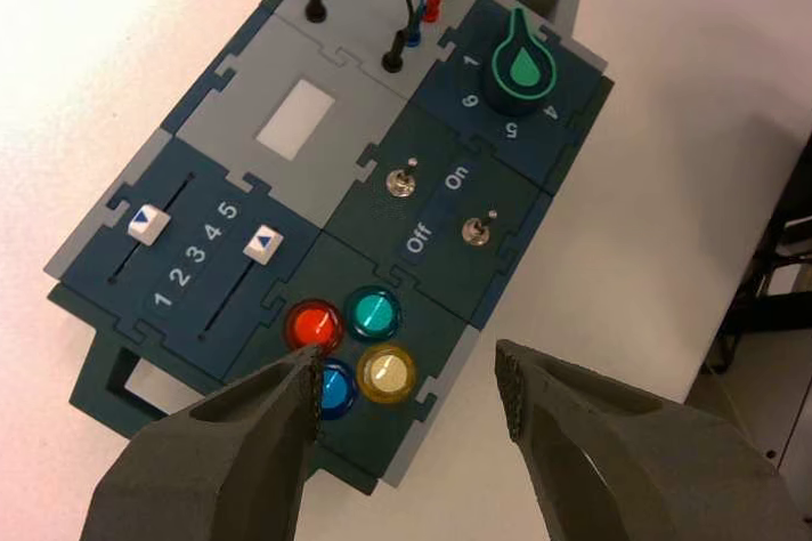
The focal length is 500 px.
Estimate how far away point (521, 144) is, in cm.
30.9
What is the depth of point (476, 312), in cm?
28.6
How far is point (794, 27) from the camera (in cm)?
47.6
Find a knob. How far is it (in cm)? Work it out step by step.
Location: (521, 71)
Opposite edges: (502, 113), (537, 38)
Size in the image = sqrt((537 - 502)^2 + (113 - 38)^2) = 83 px
Actual size: about 5.0 cm
Depth = focal length * actual size / size in the image = 500 * 5.0 / 83 = 30.1 cm
